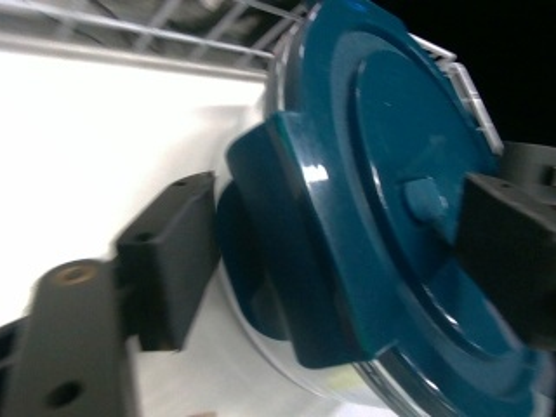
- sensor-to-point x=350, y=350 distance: 74 mm
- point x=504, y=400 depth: 98 mm
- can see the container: yes
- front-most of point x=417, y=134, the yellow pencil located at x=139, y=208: not found
